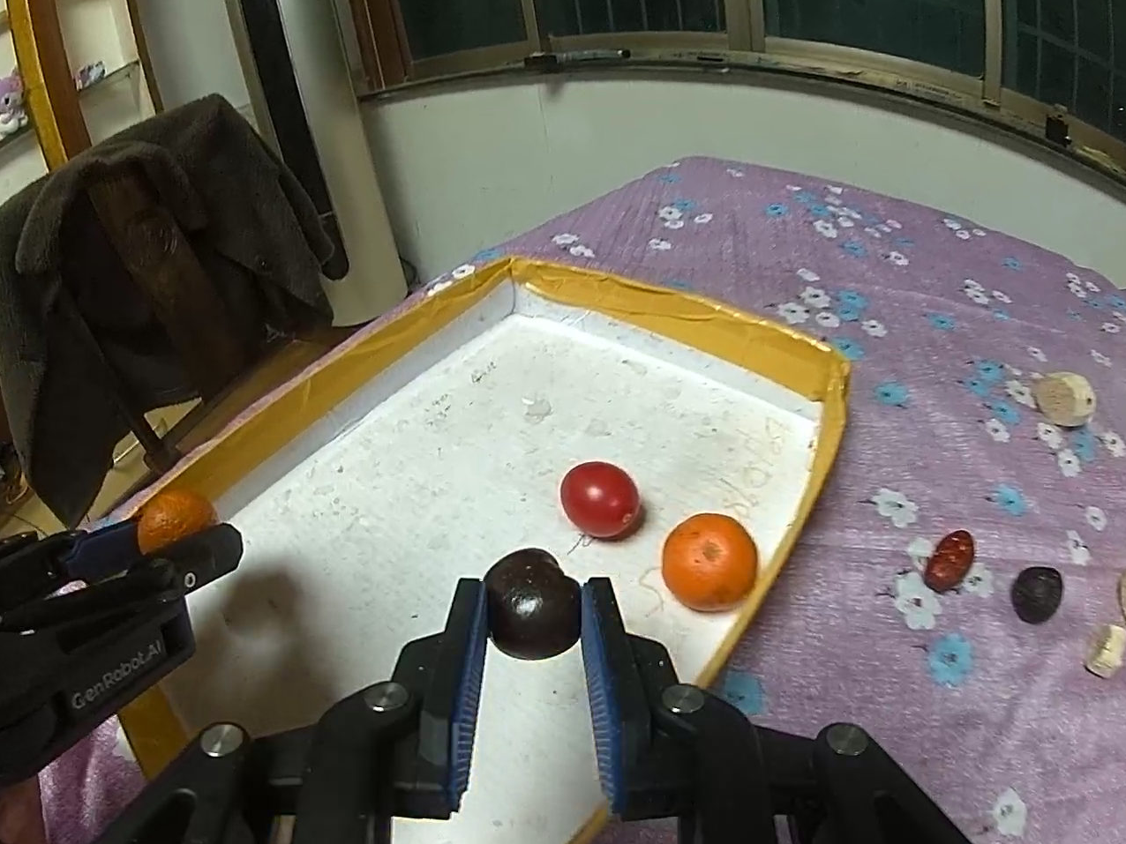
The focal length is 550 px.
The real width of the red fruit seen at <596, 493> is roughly 3.0 cm.
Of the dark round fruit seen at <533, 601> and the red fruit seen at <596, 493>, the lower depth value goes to the dark round fruit.
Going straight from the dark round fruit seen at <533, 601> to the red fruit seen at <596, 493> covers 9.5 cm.
